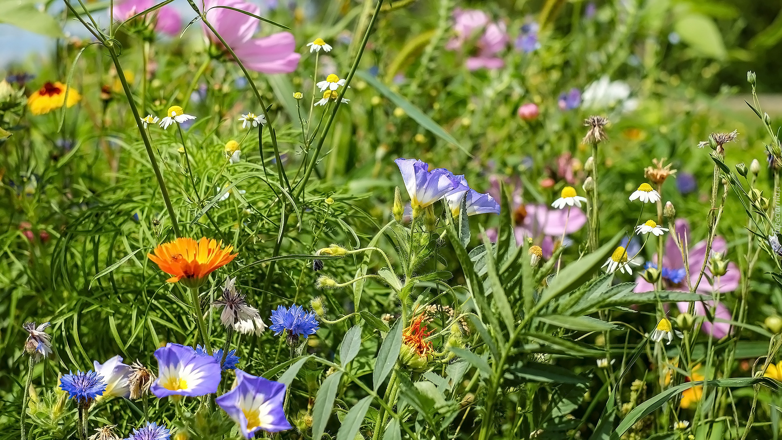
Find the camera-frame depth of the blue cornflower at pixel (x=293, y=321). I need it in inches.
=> Estimated at 19.1 in.
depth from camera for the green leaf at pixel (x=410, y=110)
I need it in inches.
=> Approximately 26.4 in.
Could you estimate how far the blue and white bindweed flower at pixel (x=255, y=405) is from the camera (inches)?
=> Depth: 17.3 in.
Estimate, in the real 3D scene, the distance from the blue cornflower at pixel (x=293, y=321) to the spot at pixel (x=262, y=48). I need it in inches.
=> ~9.5 in
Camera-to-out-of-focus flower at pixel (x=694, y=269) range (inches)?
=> About 28.9 in from the camera.
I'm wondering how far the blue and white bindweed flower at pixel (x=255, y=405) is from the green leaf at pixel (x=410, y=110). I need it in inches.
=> Somewhere around 11.5 in.
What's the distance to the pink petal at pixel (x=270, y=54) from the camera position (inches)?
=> 25.8 in from the camera.
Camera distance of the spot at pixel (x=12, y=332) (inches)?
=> 25.0 in or so.
